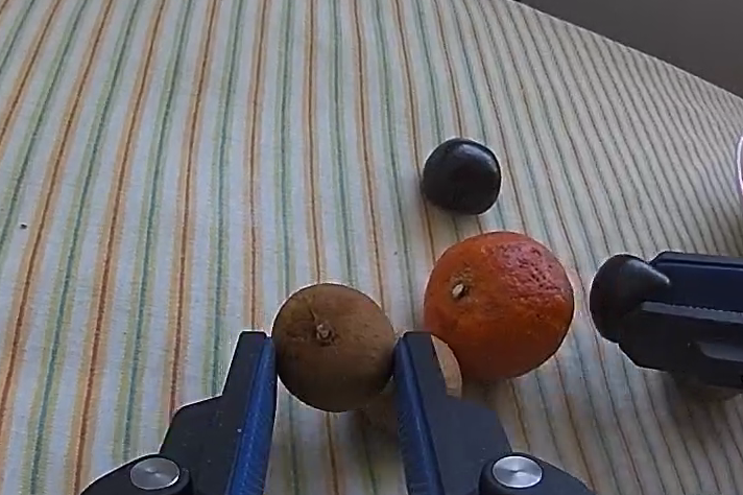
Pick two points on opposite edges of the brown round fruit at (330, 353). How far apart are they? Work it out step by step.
True size ≈ 2.5 cm
Opposite edges: (324, 411), (339, 284)
Apparent size = √((339 − 324)² + (411 − 284)²) = 128 px
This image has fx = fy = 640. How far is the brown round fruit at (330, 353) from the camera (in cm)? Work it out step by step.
Depth = focal length × true size ÷ apparent size = 640 × 2.5 ÷ 128 = 12.5 cm
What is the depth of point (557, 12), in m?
0.512
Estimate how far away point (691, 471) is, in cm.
16.1
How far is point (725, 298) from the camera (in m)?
0.152
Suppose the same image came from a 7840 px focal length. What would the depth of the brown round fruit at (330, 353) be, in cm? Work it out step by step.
Depth = focal length × true size ÷ apparent size = 7840 × 2.5 ÷ 128 = 153.1 cm
